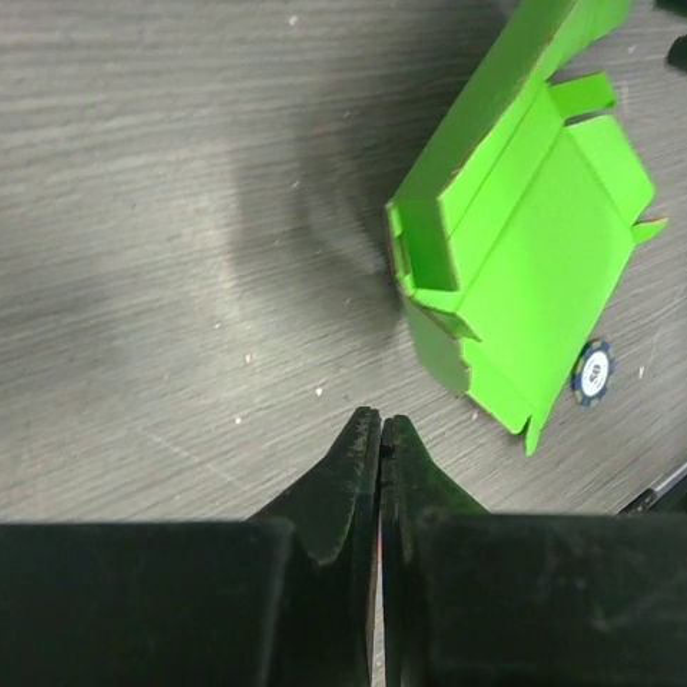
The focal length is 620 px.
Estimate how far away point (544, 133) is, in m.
0.282
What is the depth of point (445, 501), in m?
0.086
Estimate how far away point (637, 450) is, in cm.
42.3
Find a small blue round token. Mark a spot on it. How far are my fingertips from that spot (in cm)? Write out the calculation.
Where the fingertips would meet: at (377, 421), depth: about 14.9 cm
Small blue round token: at (596, 364), depth: about 36.0 cm
Ahead = object depth - fingertip depth = 36.0 - 14.9 = 21.1 cm
Right of the fingertips: about 12.4 cm
Down from the fingertips: about -0.8 cm
Straight-line distance = sqrt(ahead^2 + right^2 + down^2) = sqrt(21.1^2 + 12.4^2 + (-0.8)^2) = 24.5 cm
